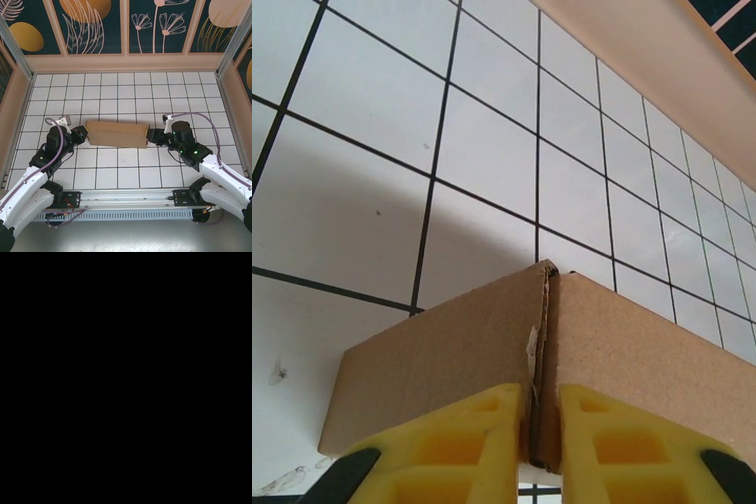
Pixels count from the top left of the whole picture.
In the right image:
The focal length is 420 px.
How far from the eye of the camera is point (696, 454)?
0.061m

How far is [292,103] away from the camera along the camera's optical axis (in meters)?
0.258

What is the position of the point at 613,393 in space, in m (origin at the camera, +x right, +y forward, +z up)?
(0.029, 0.106, -0.037)

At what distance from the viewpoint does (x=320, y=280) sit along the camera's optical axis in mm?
232

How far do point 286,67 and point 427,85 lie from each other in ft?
0.333

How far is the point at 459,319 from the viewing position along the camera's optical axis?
133mm

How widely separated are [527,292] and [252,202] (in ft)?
0.598

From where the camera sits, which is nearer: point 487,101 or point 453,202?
point 453,202

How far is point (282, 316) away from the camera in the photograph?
0.703 feet

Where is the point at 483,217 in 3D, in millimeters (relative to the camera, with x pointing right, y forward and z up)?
(-15, 320, 26)

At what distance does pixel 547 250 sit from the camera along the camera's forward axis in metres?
0.352

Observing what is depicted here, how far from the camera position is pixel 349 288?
0.239 meters

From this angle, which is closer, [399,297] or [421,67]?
[399,297]

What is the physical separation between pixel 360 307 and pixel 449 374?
13.2cm

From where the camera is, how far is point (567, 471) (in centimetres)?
6.1

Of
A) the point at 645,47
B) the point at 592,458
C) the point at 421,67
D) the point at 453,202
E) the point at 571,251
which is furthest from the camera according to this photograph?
the point at 645,47

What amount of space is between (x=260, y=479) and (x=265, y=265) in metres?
0.098
